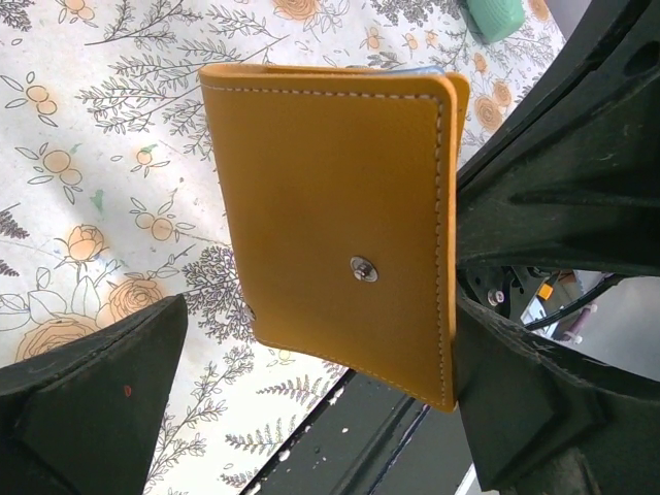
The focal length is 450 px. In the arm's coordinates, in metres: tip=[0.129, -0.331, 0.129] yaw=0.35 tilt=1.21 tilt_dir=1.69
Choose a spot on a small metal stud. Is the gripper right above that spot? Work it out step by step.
Small metal stud: pixel (364, 272)
Where the gripper would land: (316, 308)
Error right in the image ≈ -0.008 m (measured in the arm's xy plane; from this camera angle, the point appears right of the landing spot)
Error up in the image ≈ 0.004 m
Image right, in the arm's axes = (cos(yaw), sin(yaw)) = (cos(0.35), sin(0.35)) = (0.939, 0.343)
Image up, in the arm's axes = (-sin(yaw), cos(yaw)) = (-0.343, 0.939)
Move = error right * image right + error up * image up = -0.008 * (0.939, 0.343) + 0.004 * (-0.343, 0.939) = (-0.009, 0.001) m
New position = tip + move = (0.129, -0.331) + (-0.009, 0.001) = (0.120, -0.330) m
Distance to move = sqrt((-0.009)^2 + 0.001^2) = 0.009 m
Lined up (within 0.02 m)? 0.009 < 0.02, so yes
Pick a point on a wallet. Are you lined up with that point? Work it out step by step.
Wallet: pixel (337, 139)
Where the gripper would land: (316, 308)
Error right in the image ≈ -0.028 m (measured in the arm's xy plane; from this camera angle, the point appears right of the landing spot)
Error up in the image ≈ 0.028 m
Image right, in the arm's axes = (cos(yaw), sin(yaw)) = (cos(0.35), sin(0.35)) = (0.939, 0.343)
Image up, in the arm's axes = (-sin(yaw), cos(yaw)) = (-0.343, 0.939)
Move = error right * image right + error up * image up = -0.028 * (0.939, 0.343) + 0.028 * (-0.343, 0.939) = (-0.036, 0.017) m
New position = tip + move = (0.129, -0.331) + (-0.036, 0.017) = (0.093, -0.314) m
Distance to move = sqrt((-0.036)^2 + 0.017^2) = 0.040 m
Lined up (within 0.02 m)? 0.040 >= 0.02, so no
